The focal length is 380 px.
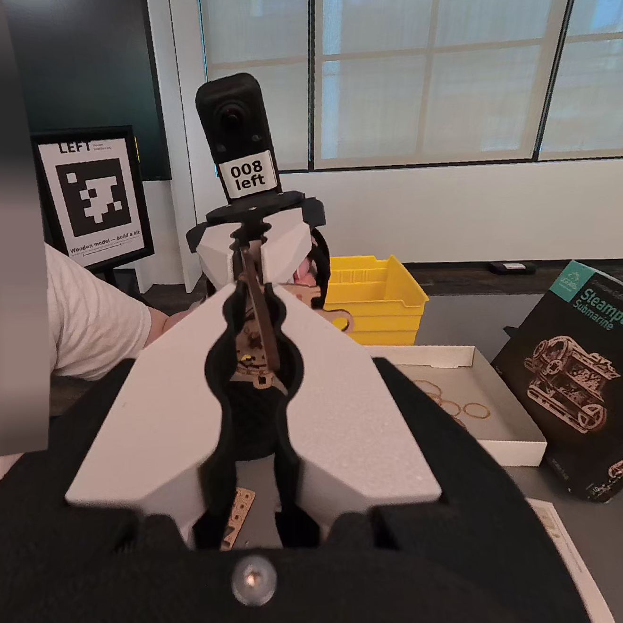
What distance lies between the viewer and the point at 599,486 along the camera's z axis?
0.369 m

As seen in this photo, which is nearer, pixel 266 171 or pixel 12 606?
pixel 12 606

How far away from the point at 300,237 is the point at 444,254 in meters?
3.080

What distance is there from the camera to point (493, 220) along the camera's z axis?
3007 millimetres

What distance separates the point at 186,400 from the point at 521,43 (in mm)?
3350

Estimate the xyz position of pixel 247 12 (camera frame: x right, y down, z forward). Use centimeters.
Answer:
(-44.2, -194.1, 245.7)

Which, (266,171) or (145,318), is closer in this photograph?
(266,171)

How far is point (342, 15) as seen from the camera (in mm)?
2511

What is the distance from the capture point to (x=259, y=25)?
98.08 inches

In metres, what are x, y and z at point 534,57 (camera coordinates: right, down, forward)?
(1.381, -1.622, 2.675)

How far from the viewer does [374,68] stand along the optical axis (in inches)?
104.17

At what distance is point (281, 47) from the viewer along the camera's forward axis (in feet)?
8.376

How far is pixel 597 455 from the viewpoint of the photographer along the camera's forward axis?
37.1 cm

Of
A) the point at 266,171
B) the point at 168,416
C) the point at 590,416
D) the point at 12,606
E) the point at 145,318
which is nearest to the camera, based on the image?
the point at 12,606

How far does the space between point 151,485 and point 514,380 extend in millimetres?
509

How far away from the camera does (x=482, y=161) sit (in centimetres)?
291.2

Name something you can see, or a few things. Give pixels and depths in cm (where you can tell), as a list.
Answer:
- marker sign (96, 196): 80.5 cm
- black kit box (592, 377): 40.6 cm
- yellow bin (371, 299)
- white tray (513, 446): 41.2 cm
- plate (261, 324): 13.0 cm

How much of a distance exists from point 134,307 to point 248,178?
0.276 metres
